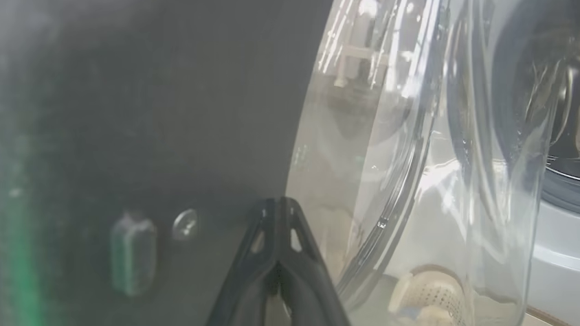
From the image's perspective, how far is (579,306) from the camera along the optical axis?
47.0 centimetres

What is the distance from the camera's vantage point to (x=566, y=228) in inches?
17.79

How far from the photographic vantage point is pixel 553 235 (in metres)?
0.463

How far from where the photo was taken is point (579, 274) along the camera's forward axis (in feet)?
1.486

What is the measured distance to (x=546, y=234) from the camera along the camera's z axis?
467mm

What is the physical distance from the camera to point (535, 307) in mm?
500
